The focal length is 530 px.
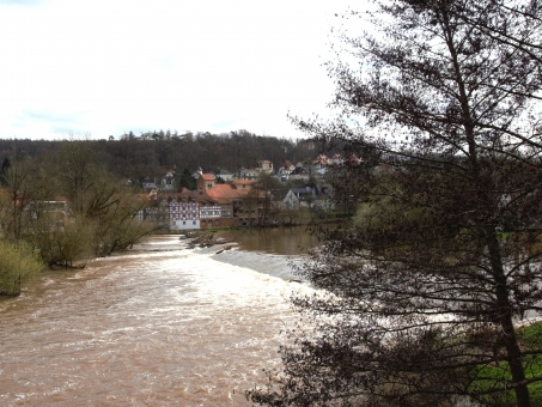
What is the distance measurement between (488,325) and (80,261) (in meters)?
31.6

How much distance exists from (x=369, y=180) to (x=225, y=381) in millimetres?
6647

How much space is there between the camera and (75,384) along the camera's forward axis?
10258 millimetres

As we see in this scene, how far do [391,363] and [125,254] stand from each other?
36.7 m

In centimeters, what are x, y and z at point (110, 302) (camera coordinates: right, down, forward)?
(-582, 359, 1900)

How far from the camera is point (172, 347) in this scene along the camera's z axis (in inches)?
507

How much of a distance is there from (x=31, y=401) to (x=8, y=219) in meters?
22.2

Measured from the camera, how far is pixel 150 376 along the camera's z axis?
10.8 m

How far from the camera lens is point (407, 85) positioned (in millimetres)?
5119

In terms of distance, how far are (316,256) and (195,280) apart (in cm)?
1921

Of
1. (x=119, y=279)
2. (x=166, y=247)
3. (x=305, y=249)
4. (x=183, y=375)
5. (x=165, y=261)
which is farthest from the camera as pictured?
(x=166, y=247)

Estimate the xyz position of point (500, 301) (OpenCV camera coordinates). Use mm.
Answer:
(1828, 779, 4337)

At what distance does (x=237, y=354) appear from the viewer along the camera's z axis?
12.1 meters

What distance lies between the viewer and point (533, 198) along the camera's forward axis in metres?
4.33

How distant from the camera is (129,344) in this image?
13.3 meters

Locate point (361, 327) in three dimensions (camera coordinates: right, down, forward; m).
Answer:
(0.87, 1.20, 5.17)

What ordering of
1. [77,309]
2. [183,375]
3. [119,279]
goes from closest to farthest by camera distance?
[183,375] < [77,309] < [119,279]

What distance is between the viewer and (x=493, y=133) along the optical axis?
4.70 m

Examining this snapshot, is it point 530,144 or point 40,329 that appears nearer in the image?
point 530,144

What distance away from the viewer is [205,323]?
15.3m

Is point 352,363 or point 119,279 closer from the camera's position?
point 352,363

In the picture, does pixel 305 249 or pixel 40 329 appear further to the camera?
pixel 40 329

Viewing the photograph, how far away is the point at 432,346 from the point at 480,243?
1.06m
